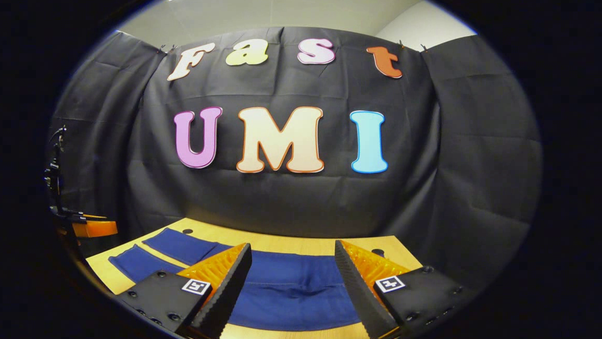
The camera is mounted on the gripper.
Q: How far does the surface at [423, 242] lie from the point of view of this shot?
A. 46.5 cm
B. 68.0 cm
A: B.
Q: Please tell me the depth of the surface at [340, 125] as seen from the camera.
A. 91.1 cm
B. 64.1 cm
A: B.
Q: how far the surface at [346, 173] from the surface at [340, 125]
A. 5.8 cm
B. 11.4 cm
C. 22.4 cm
D. 3.0 cm
A: C.
Q: Any idea how far the surface at [312, 59] is from the surface at [423, 242]?
A. 270.2 cm
B. 1238.4 cm
C. 578.5 cm
D. 126.2 cm
A: D.
Q: Give an estimate of the distance between the surface at [381, 94] and the surface at [424, 111].
A. 5.6 cm
B. 12.2 cm
C. 26.9 cm
A: C.
Q: please estimate depth for the surface at [346, 173]
A. 30.5 cm
B. 44.6 cm
C. 20.8 cm
D. 65.3 cm
A: D.
